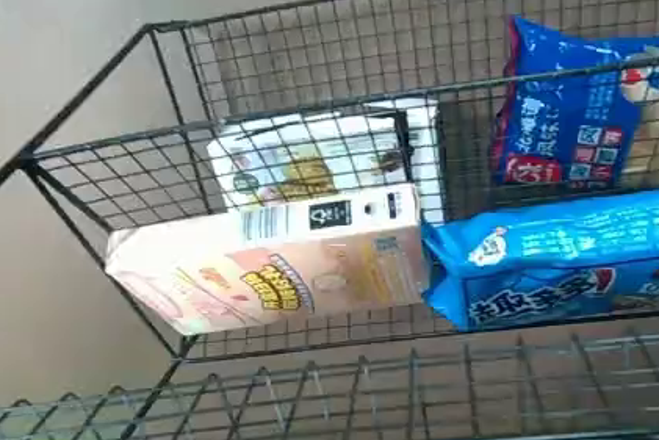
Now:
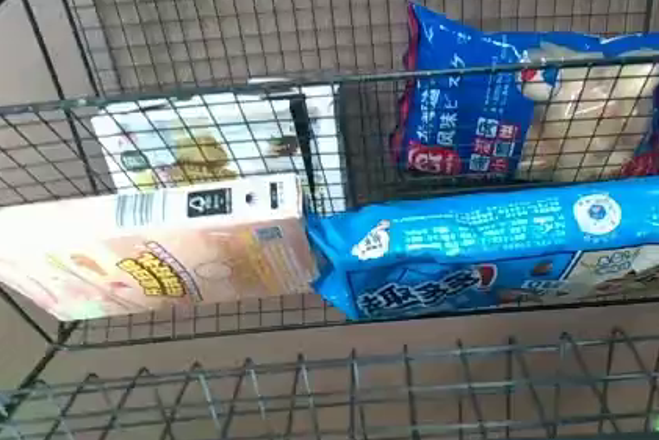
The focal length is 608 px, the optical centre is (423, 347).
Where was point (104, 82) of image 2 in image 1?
[217, 111]
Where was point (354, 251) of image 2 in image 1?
[471, 257]
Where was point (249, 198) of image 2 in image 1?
[368, 208]
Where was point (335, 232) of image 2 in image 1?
[451, 240]
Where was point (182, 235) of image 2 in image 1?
[304, 247]
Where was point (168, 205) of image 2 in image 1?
[291, 219]
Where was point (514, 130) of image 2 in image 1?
[617, 136]
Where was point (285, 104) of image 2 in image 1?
[387, 121]
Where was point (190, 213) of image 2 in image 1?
[312, 225]
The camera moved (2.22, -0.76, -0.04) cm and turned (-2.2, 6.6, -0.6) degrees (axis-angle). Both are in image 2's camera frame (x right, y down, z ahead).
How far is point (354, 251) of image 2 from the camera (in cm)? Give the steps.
Same point in image 1: (471, 257)
Lens distortion: small
Corrected for the turn = (471, 257) rotated by (2.2, -6.6, 0.6) degrees = (402, 233)
Disparity in x = 402 - 354 = 48 px
Pixels from centre = 402 - 423 = -21 px
Depth = (focal length * move right - pixels from centre * move ahead) / disparity = (608 * 2.22 - (-21) * (-0.04)) / 48 = (1349.76 - 0.84) / 48 = 1348.92 / 48 = 28.1 cm
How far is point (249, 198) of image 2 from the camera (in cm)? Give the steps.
Same point in image 1: (368, 208)
Lens distortion: small
Corrected for the turn = (368, 208) rotated by (2.2, -6.6, 0.6) degrees = (297, 180)
Disparity in x = 297 - 249 = 48 px
Pixels from centre = 297 - 423 = -126 px
Depth = (focal length * move right - pixels from centre * move ahead) / disparity = (608 * 2.22 - (-126) * (-0.04)) / 48 = (1349.76 - 5.04) / 48 = 1344.72 / 48 = 28.0 cm
